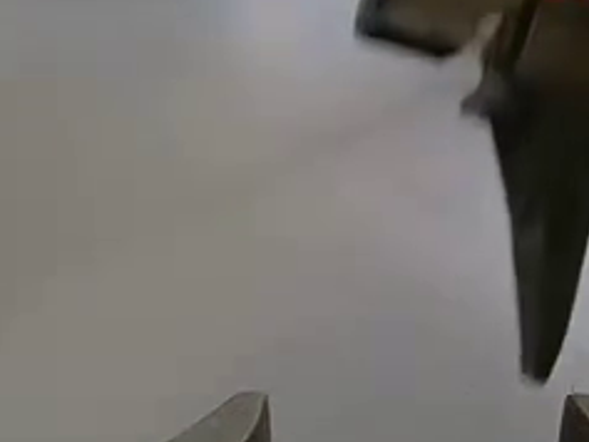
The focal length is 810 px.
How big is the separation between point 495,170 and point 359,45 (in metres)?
0.100

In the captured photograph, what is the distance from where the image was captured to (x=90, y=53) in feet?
1.210

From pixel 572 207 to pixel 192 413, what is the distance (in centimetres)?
14.3

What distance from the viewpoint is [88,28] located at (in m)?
0.380

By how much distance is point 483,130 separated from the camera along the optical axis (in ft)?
1.372

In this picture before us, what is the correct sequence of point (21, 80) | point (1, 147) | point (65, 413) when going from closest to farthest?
point (65, 413) → point (1, 147) → point (21, 80)

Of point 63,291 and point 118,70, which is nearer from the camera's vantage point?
point 63,291

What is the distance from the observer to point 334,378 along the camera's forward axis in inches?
11.45

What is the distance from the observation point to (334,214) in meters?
0.347

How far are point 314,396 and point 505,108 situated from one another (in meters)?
0.134

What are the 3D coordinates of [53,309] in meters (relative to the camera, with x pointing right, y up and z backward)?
(-0.082, -0.031, -0.277)

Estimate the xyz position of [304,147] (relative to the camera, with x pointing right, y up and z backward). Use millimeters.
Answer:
(5, 32, -369)

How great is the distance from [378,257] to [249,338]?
7.4 cm

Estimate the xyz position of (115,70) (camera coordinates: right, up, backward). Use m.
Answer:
(-0.078, 0.065, -0.366)

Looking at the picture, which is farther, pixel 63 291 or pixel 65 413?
pixel 63 291

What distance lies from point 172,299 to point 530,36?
0.547 ft

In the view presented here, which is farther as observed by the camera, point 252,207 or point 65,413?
point 252,207

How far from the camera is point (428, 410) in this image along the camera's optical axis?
0.293 m

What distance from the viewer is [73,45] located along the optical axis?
14.53 inches

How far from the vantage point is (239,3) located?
0.427 meters

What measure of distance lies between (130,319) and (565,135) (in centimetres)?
16.5

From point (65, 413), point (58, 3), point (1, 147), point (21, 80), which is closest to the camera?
point (65, 413)

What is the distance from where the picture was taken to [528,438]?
29.8cm
